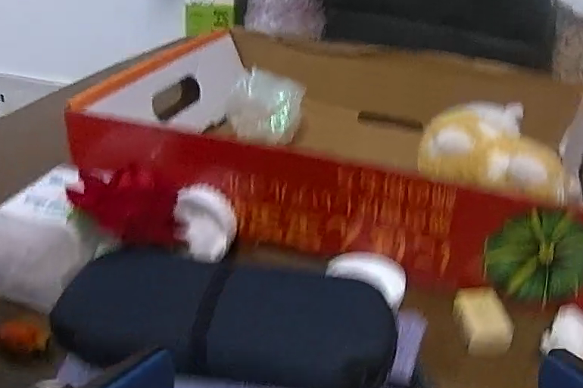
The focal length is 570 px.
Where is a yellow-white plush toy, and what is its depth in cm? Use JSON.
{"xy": [489, 147], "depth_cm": 34.7}
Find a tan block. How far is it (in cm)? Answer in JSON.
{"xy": [480, 318], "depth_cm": 26.6}
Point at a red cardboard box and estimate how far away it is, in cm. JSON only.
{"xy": [358, 218], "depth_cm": 28.5}
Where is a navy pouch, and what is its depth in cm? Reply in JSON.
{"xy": [229, 324], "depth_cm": 20.1}
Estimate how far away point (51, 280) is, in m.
0.247
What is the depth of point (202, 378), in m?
0.200
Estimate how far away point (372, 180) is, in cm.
27.1
